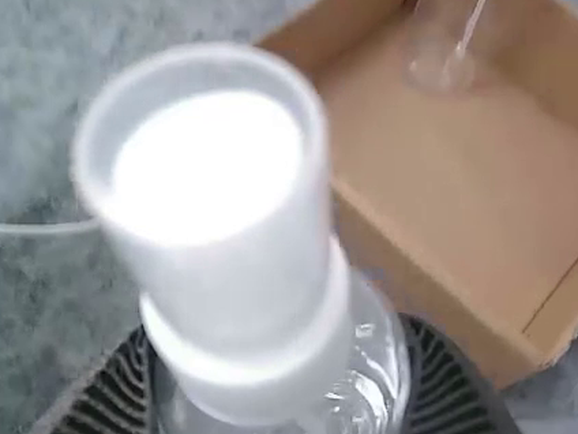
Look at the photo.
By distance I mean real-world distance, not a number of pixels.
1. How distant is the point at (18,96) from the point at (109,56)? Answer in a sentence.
The real-world distance between the point at (109,56) and the point at (18,96) is approximately 0.046m.
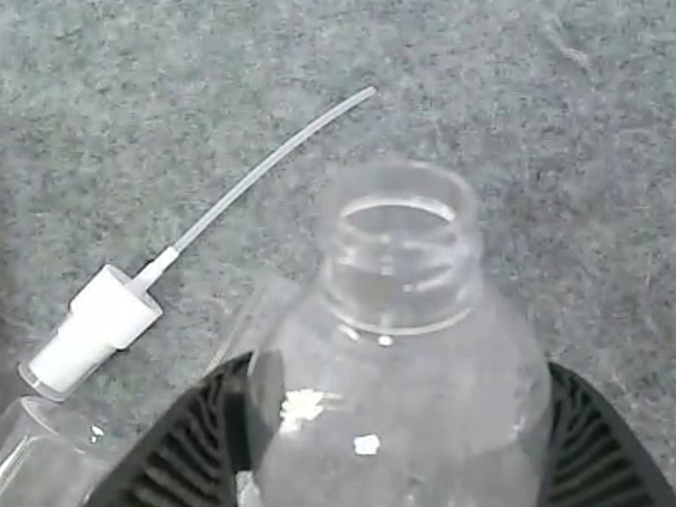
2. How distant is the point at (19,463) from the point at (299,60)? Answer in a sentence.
The real-world distance between the point at (299,60) and the point at (19,463) is approximately 0.161m.
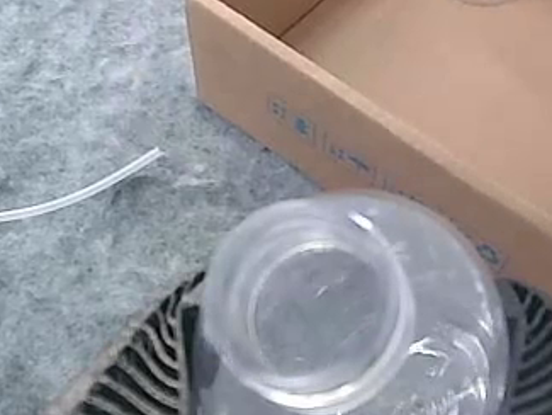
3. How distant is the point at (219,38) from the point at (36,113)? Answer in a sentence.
The real-world distance between the point at (36,113) and the point at (219,38) is approximately 0.080m.
